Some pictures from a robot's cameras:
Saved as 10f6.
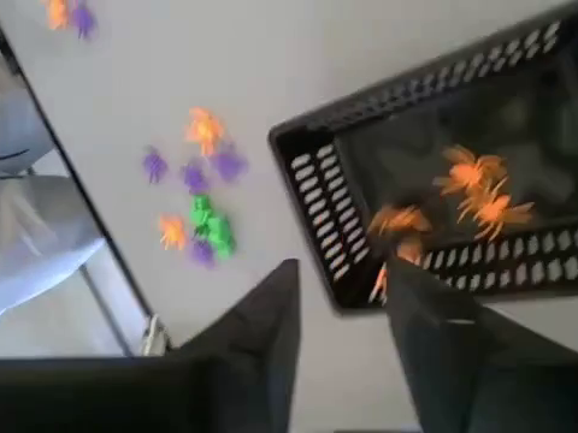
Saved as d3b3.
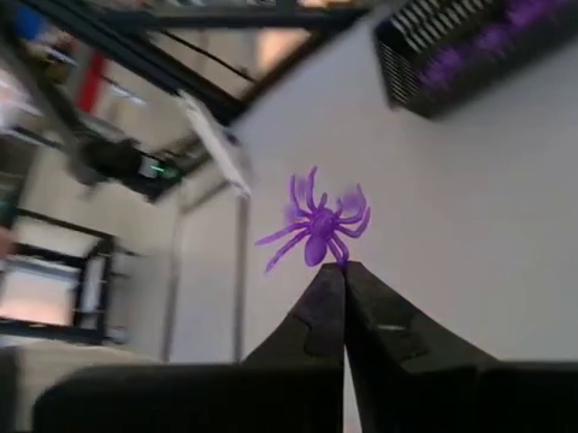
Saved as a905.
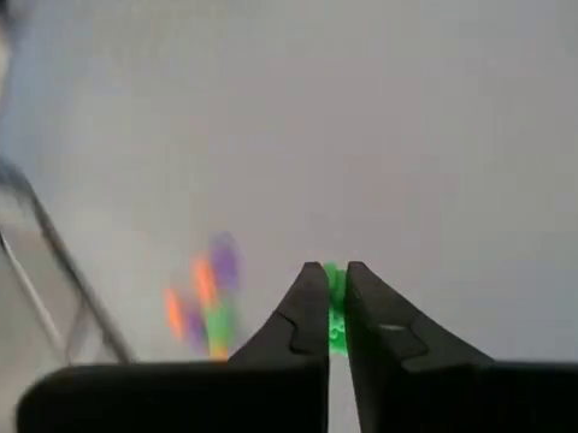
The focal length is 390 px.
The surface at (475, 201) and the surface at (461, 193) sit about 0.7 cm from each other.
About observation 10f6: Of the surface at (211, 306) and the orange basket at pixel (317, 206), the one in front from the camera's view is the orange basket at pixel (317, 206).
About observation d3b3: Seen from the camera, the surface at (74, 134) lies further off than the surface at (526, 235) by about 36.3 cm.
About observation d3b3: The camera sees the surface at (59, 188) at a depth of 351.8 cm.
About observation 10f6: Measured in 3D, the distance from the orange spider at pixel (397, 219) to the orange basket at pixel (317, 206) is 5.1 cm.
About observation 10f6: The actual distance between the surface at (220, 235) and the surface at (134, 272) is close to 13.4 cm.
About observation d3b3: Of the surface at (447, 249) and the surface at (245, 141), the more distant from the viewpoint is the surface at (245, 141).
